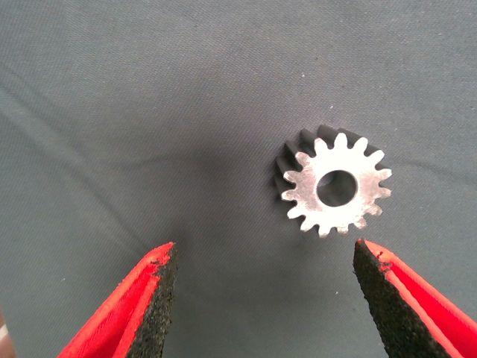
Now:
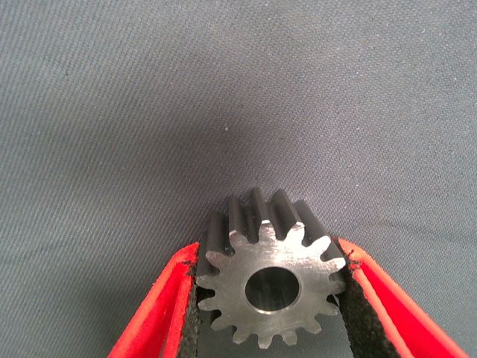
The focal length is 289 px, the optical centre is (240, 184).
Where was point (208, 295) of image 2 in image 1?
[288, 187]
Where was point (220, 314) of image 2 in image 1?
[295, 203]
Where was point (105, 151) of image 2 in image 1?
[212, 86]
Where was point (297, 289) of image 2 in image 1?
[354, 190]
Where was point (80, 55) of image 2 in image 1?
[207, 12]
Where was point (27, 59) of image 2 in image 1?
[169, 13]
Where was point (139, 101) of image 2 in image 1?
[243, 50]
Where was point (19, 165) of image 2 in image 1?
[147, 92]
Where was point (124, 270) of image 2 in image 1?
[209, 184]
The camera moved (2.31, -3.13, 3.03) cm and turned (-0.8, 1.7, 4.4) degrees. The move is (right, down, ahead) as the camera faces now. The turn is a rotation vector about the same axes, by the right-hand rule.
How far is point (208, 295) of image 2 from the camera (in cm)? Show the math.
Match in image 1: (288, 187)
Lens distortion: small
Corrected for the turn = (288, 187) rotated by (0.8, -1.7, -4.4) degrees = (279, 180)
Disparity in y = 180 − 295 = -115 px
Pixels from centre = 180 − 184 = -4 px
Depth = (focal length × move down − pixels from centre × move ahead) ÷ disparity = (289 × (-3.13) − (-4) × 3.03) ÷ (-115) = (-904.57 − (-12.12)) ÷ (-115) = -892.45 ÷ (-115) = 7.8 cm
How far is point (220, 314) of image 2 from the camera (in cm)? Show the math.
Match in image 1: (295, 203)
Lens distortion: small
Corrected for the turn = (295, 203) rotated by (0.8, -1.7, -4.4) degrees = (287, 195)
Disparity in y = 195 − 314 = -119 px
Pixels from centre = 195 − 184 = 11 px
Depth = (focal length × move down − pixels from centre × move ahead) ÷ disparity = (289 × (-3.13) − 11 × 3.03) ÷ (-119) = (-904.57 − 33.33) ÷ (-119) = -937.9 ÷ (-119) = 7.9 cm
